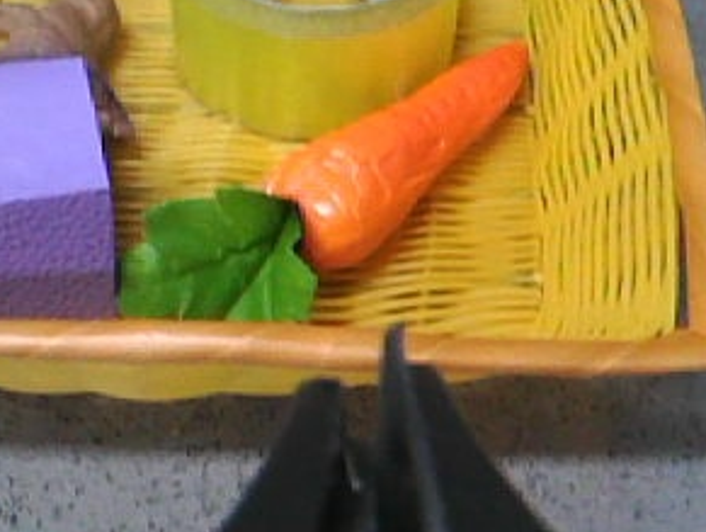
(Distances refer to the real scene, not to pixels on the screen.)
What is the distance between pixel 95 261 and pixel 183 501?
2.86 inches

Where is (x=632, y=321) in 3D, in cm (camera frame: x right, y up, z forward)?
(7.8, -1.5, 33.6)

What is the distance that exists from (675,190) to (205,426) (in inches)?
6.09

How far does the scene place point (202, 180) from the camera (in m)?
0.416

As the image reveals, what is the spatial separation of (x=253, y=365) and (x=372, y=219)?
7.6 centimetres

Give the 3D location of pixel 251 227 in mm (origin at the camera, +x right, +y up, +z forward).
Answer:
(-30, 12, 354)

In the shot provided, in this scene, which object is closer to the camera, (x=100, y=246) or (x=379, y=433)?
(x=379, y=433)

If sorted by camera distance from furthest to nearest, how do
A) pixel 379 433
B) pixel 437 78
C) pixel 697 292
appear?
pixel 437 78
pixel 697 292
pixel 379 433

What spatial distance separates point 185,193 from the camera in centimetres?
41.0

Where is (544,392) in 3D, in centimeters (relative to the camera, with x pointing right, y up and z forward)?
(5.9, -3.9, 37.6)

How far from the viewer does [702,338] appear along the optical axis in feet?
1.007

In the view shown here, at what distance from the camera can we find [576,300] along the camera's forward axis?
14.37 inches

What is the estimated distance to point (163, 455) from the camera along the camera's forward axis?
0.358 metres

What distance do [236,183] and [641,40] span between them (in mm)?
146

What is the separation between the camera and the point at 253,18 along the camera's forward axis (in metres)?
0.398

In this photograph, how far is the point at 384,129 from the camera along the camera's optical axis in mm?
379

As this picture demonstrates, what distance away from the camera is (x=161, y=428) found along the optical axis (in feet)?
1.192

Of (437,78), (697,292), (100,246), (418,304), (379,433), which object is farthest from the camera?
(437,78)

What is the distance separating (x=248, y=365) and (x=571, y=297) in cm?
11.2

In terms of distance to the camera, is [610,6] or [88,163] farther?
[610,6]

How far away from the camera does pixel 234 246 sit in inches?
13.98

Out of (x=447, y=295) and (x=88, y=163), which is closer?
(x=88, y=163)
